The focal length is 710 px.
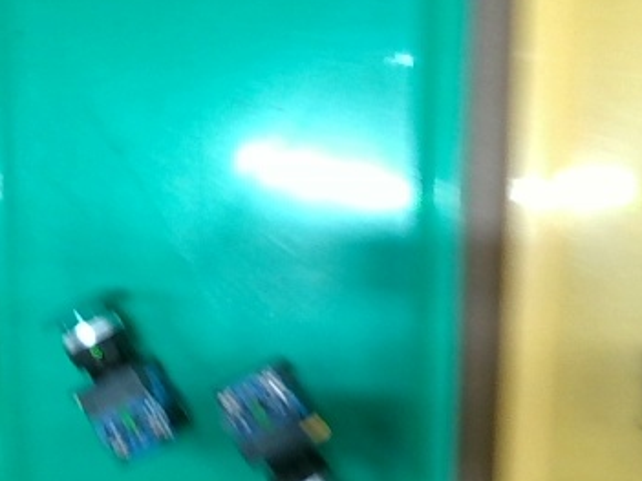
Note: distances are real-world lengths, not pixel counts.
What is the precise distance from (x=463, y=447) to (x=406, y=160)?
0.14m

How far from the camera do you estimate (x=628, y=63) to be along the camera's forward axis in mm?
322

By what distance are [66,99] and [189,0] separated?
0.255 ft

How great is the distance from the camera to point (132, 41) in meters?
0.35

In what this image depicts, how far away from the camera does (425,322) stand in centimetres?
32.8

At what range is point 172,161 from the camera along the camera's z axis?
1.158 feet

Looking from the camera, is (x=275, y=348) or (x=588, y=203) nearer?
(x=588, y=203)

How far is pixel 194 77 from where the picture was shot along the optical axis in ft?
1.15

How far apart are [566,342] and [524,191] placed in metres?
0.08

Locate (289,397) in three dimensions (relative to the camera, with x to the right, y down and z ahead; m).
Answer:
(-0.014, 0.074, 0.329)

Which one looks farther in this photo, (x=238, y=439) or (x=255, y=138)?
(x=255, y=138)

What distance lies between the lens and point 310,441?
1.083 feet

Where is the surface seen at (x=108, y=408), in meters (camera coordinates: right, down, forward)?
(-0.100, 0.080, 0.332)

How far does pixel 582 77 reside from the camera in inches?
12.77

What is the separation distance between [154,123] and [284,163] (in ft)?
0.22

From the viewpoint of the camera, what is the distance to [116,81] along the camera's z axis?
1.166ft

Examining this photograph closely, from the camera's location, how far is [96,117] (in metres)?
0.36

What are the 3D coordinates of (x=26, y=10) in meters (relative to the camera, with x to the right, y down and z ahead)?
(-0.144, -0.112, 0.361)

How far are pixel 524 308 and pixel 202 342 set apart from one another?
158 millimetres

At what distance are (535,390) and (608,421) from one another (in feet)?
0.16
